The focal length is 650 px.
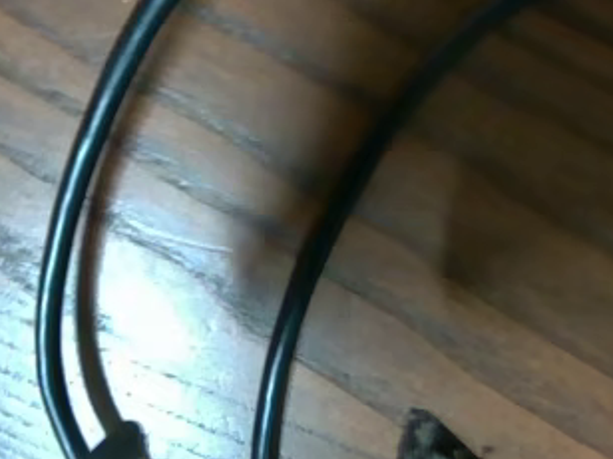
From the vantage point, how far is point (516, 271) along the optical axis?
4.68 inches

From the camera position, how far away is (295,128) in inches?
4.45

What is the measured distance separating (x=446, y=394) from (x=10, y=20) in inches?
4.14

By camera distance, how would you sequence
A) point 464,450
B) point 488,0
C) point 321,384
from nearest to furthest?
1. point 464,450
2. point 488,0
3. point 321,384

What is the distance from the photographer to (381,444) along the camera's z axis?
0.130 meters

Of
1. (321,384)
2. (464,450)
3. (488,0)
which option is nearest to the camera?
(464,450)

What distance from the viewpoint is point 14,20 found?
0.109 metres

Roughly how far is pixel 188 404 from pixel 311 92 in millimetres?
66

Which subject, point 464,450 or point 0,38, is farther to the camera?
point 0,38

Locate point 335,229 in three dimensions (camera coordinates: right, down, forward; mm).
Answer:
(5, 0, 116)

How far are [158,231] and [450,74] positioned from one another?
0.058 metres

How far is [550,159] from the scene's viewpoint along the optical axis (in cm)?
11.3

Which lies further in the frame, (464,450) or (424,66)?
(424,66)

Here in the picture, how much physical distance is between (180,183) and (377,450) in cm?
6.6

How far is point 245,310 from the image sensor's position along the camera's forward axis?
123mm

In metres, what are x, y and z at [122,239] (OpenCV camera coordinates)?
(-0.035, 0.002, 0.119)

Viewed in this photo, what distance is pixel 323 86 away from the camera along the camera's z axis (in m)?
0.111

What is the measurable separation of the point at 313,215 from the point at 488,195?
1.21 inches

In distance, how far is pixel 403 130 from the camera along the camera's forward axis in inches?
4.43

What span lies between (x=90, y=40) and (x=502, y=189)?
76 mm

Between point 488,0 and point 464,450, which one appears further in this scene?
point 488,0

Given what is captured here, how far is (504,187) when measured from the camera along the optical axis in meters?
0.115

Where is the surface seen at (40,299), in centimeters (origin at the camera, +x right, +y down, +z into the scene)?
(-5.0, 1.3, 11.9)
